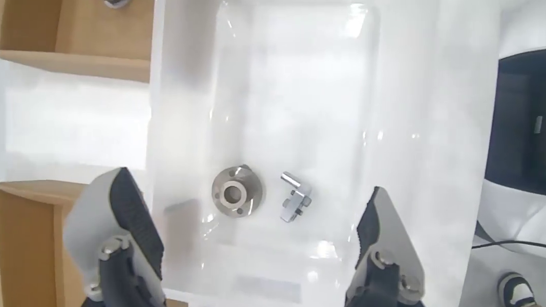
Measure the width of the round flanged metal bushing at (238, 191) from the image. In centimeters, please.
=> Roughly 5.5 cm.
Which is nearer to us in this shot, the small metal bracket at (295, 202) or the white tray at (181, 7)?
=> Should be the white tray.
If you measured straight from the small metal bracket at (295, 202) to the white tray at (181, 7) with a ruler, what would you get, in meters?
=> It's about 0.205 m.
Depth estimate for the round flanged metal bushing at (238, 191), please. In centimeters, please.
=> 25.6 cm from the camera.
